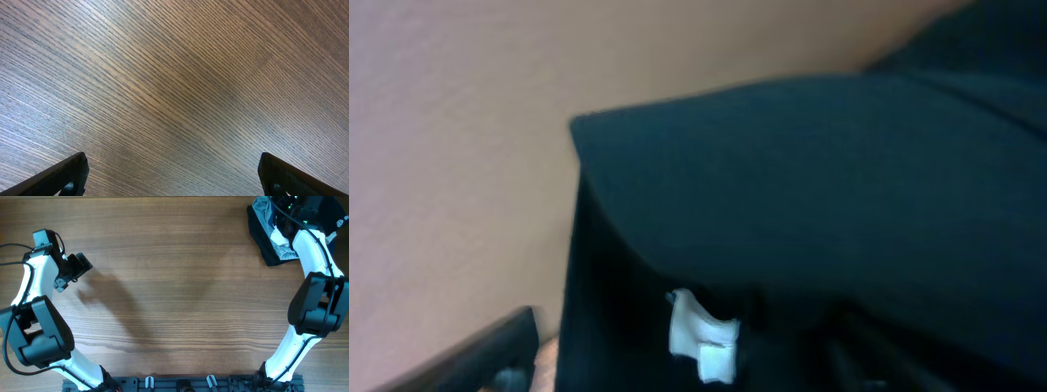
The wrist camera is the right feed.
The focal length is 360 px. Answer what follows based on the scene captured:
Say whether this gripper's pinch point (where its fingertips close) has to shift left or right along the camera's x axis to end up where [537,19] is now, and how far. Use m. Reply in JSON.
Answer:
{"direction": "left", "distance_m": 0.070}

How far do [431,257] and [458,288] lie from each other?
0.038 m

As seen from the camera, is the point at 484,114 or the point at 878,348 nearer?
the point at 878,348

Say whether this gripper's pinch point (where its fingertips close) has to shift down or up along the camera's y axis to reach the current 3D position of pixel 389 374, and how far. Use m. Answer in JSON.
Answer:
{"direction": "down", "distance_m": 0.107}

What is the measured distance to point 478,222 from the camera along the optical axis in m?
0.217

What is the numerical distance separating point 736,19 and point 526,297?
10.13 inches

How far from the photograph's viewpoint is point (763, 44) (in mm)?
221

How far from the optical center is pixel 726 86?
0.230 metres

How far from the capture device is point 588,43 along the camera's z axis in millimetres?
174

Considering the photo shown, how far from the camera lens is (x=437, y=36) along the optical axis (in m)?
0.146

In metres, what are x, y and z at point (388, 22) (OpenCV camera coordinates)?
(-0.119, -0.067, 0.136)

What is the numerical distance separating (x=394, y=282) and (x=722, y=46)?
250mm

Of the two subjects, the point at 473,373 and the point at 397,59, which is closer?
the point at 473,373

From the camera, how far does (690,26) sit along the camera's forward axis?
19.1cm

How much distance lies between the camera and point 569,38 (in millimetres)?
168

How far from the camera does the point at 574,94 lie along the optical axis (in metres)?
0.188

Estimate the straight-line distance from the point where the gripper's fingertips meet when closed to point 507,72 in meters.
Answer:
0.147

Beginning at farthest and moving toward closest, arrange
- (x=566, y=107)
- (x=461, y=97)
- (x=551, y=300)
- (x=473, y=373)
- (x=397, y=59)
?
(x=551, y=300)
(x=566, y=107)
(x=461, y=97)
(x=397, y=59)
(x=473, y=373)

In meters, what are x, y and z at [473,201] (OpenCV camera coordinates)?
(-0.129, 0.004, 0.205)

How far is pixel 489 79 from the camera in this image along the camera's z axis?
16.5 centimetres

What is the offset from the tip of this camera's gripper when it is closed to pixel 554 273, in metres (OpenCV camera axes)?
(-0.111, 0.028, 0.185)

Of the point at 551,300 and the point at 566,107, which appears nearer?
the point at 566,107

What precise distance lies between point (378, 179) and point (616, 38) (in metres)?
0.137

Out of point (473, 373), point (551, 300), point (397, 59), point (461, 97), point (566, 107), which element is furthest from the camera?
point (551, 300)

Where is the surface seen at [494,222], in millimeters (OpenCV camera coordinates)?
(-126, 18, 222)

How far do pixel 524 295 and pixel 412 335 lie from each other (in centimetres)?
7.8
